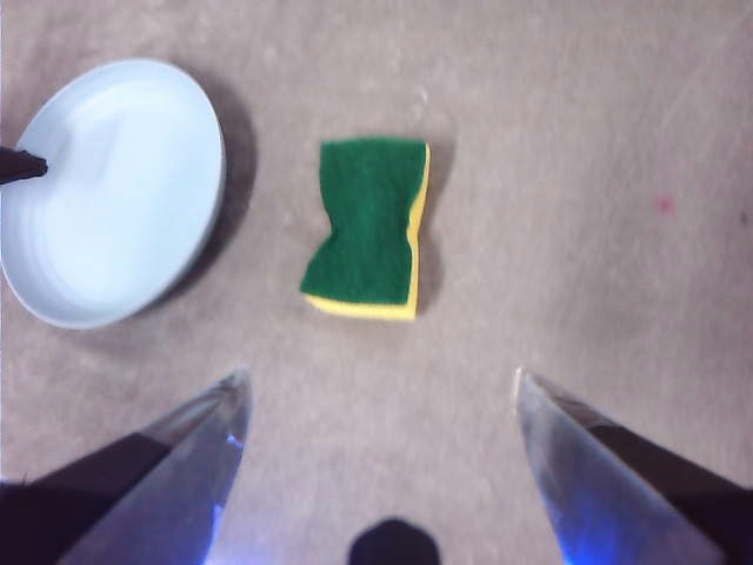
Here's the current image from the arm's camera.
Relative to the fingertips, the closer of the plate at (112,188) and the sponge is the sponge.
